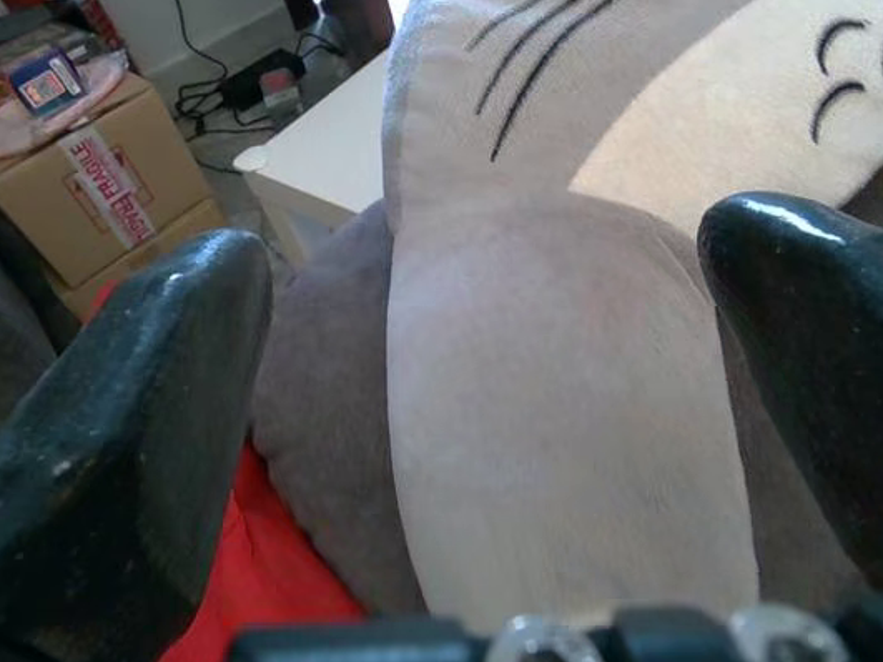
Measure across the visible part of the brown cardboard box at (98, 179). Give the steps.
Physical size ≈ 23.2 cm
Endpoints: (19, 227), (177, 132)
Apparent size = √((177 - 19)² + (227 - 132)²) = 184 px
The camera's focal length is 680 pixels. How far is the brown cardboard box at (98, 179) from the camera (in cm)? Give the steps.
Depth = focal length × physical size / apparent size = 680 × 23.2 / 184 = 85.7 cm
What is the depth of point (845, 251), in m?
0.07
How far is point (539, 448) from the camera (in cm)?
18.6
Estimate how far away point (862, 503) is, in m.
0.07
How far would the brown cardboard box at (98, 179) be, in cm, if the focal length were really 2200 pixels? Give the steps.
Depth = focal length × physical size / apparent size = 2200 × 23.2 / 184 = 277.4 cm
